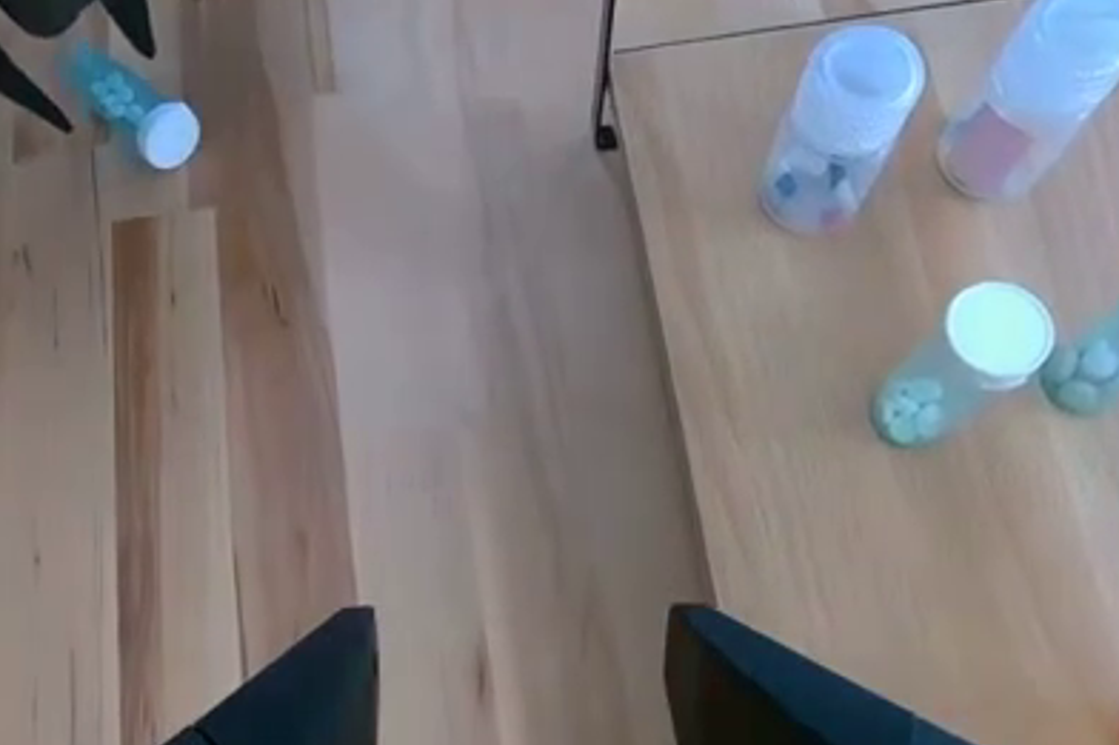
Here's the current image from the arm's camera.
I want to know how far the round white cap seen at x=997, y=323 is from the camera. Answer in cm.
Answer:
23.1 cm.
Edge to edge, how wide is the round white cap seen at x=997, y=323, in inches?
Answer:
roughly 1.0 in
